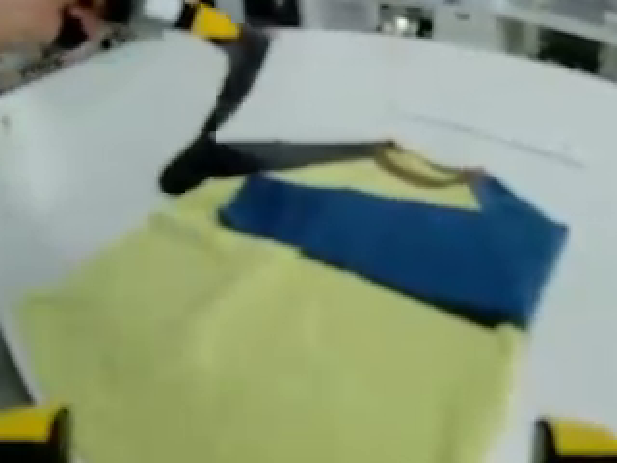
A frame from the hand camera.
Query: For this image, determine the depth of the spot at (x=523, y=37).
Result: Around 96.1 in
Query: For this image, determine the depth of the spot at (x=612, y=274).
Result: Around 11.0 in
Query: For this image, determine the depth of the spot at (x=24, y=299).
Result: Around 12.0 in
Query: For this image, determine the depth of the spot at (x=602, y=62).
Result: Around 88.8 in
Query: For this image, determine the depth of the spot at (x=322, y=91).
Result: Around 27.3 in
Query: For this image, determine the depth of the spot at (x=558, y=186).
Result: Around 15.7 in
